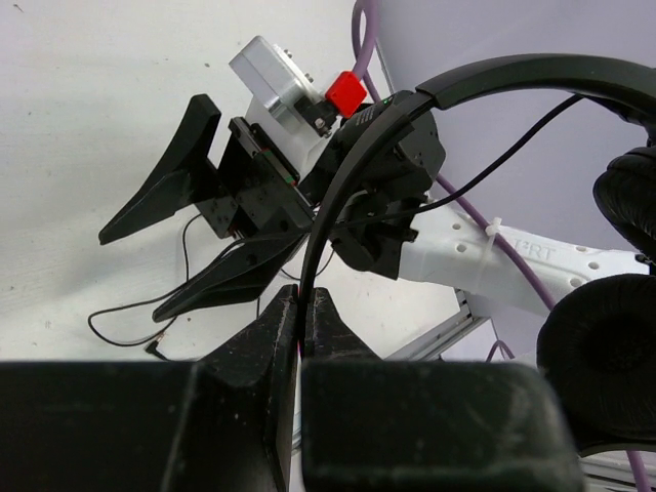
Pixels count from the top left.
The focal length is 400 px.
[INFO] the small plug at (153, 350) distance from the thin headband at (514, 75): 42.6 centimetres
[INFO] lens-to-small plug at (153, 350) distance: 42.7 centimetres
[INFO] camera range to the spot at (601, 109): 61.2 centimetres
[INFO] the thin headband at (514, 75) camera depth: 9.8 centimetres
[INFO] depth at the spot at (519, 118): 69.9 centimetres
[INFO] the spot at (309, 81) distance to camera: 21.6 centimetres
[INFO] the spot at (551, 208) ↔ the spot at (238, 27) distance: 59.5 centimetres
